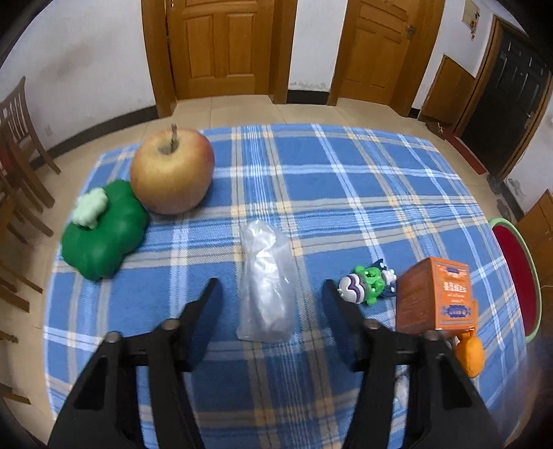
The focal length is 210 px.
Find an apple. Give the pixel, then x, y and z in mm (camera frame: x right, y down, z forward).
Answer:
(172, 171), at (-68, -38, 127)

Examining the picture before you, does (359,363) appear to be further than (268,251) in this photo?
No

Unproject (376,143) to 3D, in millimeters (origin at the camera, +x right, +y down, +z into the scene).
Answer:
(140, -116, 251)

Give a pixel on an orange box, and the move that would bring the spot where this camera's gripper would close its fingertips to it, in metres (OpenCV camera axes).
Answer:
(437,294), offset (0.096, 0.004, -0.038)

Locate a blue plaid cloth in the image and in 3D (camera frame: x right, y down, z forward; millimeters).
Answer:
[346, 180], at (72, -48, 201)

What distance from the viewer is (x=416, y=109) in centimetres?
162.3

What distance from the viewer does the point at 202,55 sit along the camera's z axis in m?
1.16

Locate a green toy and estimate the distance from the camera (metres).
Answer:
(104, 231), 0.123 metres

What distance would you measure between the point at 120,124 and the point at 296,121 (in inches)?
53.87

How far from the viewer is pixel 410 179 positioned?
0.708 feet

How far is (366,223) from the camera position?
17.3 centimetres

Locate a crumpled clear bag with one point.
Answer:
(266, 287)

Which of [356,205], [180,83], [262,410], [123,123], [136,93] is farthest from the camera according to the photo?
[180,83]

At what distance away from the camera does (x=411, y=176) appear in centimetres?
22.0

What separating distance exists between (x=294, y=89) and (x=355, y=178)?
1548mm

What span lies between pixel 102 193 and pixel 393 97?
97.91 inches

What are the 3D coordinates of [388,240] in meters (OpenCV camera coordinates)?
(0.099, 0.011, 0.164)

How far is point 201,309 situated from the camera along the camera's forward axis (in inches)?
3.44

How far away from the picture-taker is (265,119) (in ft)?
4.26

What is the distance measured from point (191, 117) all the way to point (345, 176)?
1.47 meters

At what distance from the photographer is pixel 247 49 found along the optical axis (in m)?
1.18
